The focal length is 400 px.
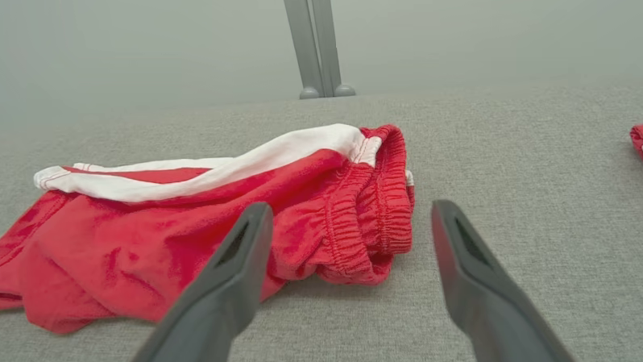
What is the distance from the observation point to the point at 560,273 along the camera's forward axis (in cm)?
22.4

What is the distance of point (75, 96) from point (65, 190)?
2.062 ft

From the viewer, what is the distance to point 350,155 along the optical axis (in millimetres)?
256

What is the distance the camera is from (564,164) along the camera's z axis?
29.3 centimetres

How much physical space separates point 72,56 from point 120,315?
72.3 cm

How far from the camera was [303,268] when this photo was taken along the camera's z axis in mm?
215

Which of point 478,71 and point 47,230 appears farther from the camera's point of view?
point 478,71

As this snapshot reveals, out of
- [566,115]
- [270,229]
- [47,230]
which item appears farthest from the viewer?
[566,115]

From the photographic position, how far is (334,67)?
721 mm

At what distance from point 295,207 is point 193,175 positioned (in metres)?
0.097

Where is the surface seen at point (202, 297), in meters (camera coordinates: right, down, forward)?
(-0.023, 0.022, 0.077)

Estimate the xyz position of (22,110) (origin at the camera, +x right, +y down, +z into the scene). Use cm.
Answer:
(-66.8, -15.7, 89.1)

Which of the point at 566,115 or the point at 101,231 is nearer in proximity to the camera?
the point at 101,231

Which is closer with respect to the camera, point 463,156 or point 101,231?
point 101,231

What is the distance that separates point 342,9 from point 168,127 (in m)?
0.370

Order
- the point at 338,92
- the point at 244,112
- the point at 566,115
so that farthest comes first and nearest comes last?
the point at 338,92 > the point at 244,112 > the point at 566,115

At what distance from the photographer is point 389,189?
0.763 ft

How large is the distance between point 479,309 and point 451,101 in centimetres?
35.7

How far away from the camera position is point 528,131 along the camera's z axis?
0.334 m

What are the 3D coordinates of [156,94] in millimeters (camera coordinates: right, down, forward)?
(-332, -175, 810)

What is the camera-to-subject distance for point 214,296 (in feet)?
0.255

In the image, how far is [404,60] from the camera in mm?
688

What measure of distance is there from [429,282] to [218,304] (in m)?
0.180
